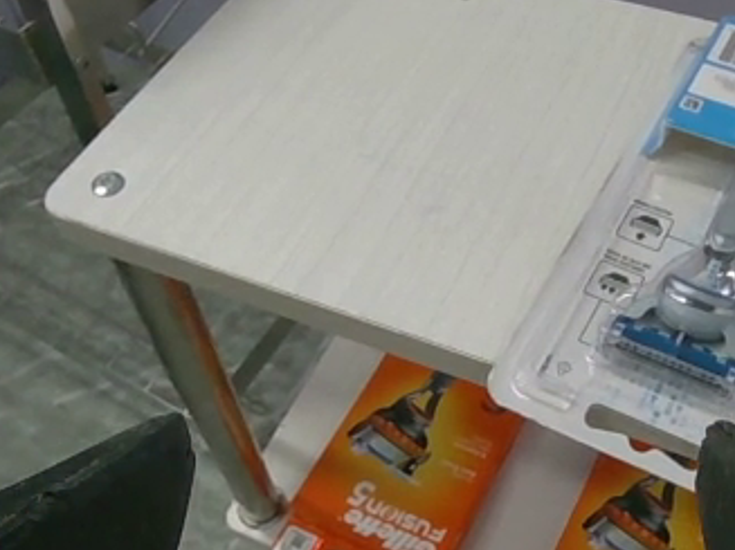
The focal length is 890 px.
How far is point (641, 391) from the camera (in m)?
0.269
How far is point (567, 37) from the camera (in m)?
0.371
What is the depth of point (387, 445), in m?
0.554
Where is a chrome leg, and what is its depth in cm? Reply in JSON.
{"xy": [169, 310], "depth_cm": 37.2}
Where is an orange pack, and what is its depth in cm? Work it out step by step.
Position in the image: (385, 508)
Edges: (328, 445), (470, 518)
Apparent size = √((470 − 328)² + (518 − 445)²) = 160 px
Physical size ≈ 10.1 cm
Distance from the camera = focal length × physical size / apparent size = 890 × 10.1 / 160 = 56.2 cm
